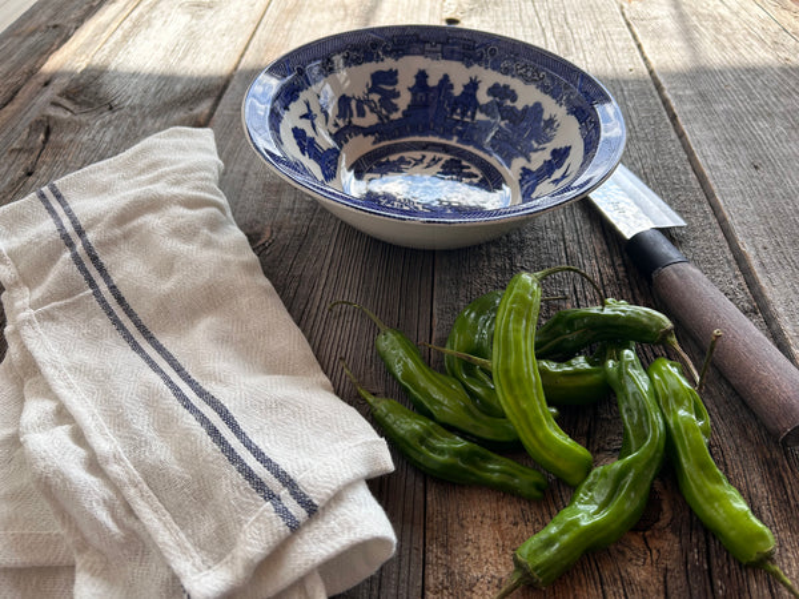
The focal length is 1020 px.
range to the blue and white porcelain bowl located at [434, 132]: 62.4 centimeters
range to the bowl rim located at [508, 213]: 47.6 centimeters
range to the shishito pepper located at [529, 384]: 42.5 centimeters
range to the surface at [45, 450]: 40.7 centimeters
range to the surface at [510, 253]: 54.9 centimeters
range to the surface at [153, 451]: 41.2 centimeters
